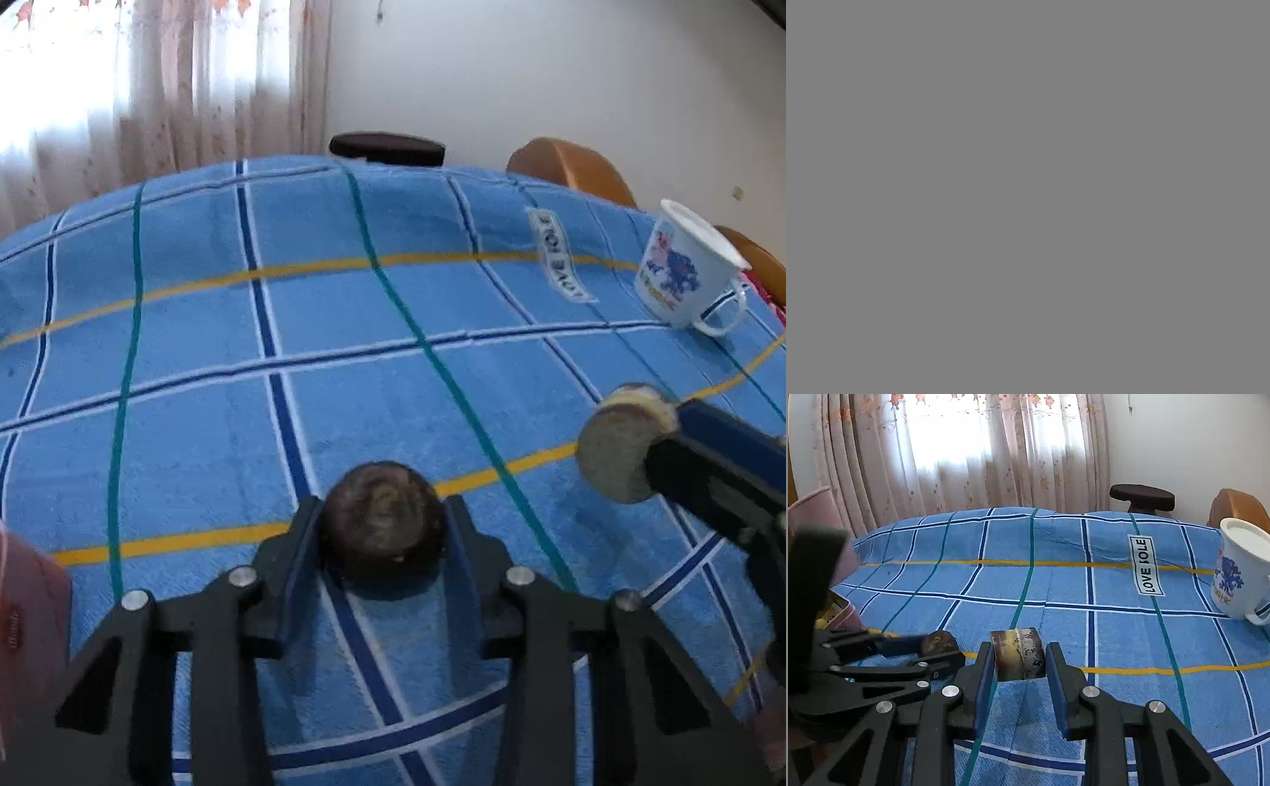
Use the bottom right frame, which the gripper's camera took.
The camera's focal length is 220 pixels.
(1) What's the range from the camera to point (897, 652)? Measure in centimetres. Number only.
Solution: 16.5
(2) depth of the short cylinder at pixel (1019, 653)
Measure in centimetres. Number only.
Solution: 12.0
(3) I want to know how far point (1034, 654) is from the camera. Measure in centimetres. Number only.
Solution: 12.0
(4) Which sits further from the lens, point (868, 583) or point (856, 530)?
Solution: point (856, 530)
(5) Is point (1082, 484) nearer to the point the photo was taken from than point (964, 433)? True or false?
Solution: False.
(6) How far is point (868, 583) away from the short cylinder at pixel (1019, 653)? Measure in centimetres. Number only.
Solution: 35.3
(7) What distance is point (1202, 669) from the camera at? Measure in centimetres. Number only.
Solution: 14.3
